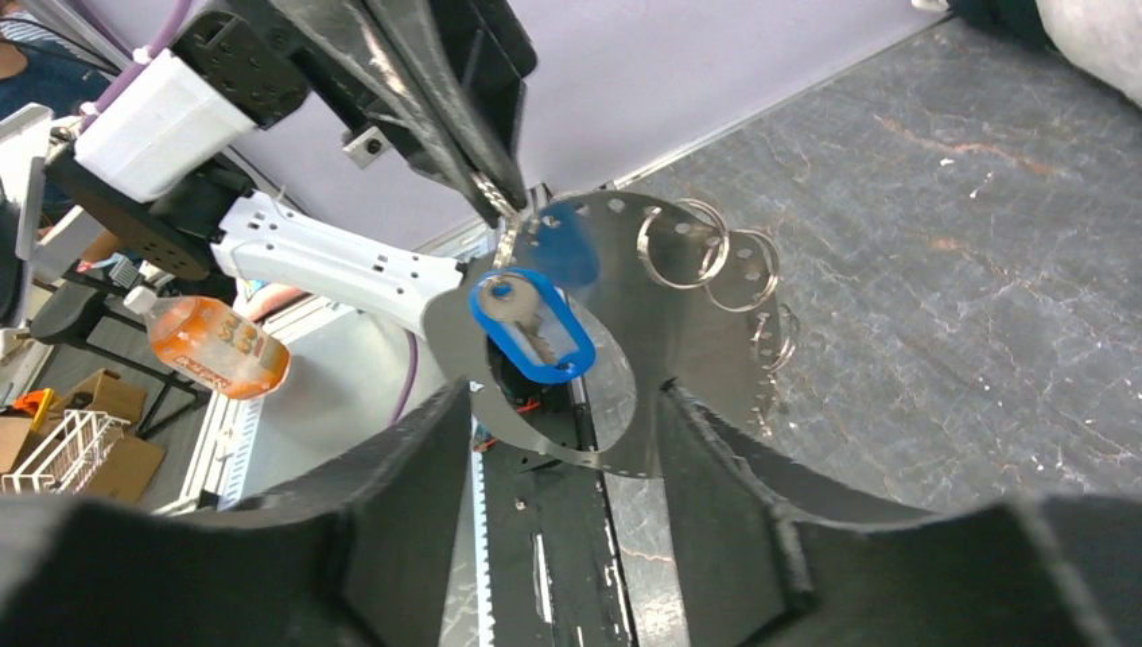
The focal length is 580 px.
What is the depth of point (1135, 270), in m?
0.400
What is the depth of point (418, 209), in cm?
79.2
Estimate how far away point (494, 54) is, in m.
0.200
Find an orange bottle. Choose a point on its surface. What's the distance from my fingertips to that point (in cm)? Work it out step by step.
Where the fingertips would meet: pixel (561, 391), depth ≈ 15.0 cm
Orange bottle: pixel (212, 344), depth ≈ 72.2 cm
Ahead = object depth − fingertip depth = 72.2 − 15.0 = 57.2 cm
Right of the fingertips ≈ -44.3 cm
Down from the fingertips ≈ 0.7 cm
Distance = √(ahead² + right² + down²) = √(57.2² + (-44.3)² + 0.7²) = 72.4 cm
